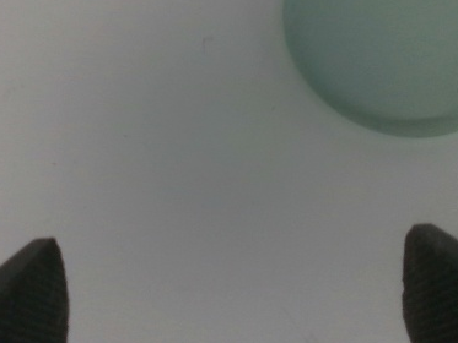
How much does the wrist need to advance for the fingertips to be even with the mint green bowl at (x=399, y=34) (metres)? 0.35
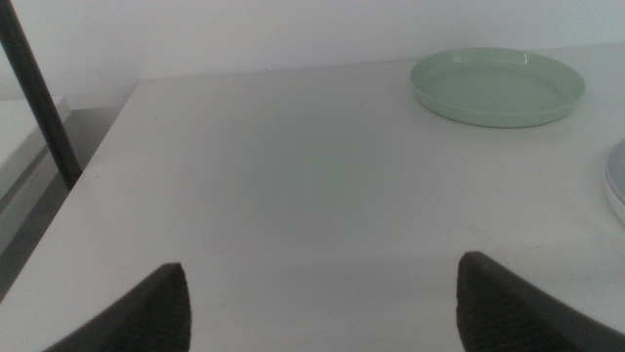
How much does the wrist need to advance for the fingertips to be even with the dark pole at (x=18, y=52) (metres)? 0.26
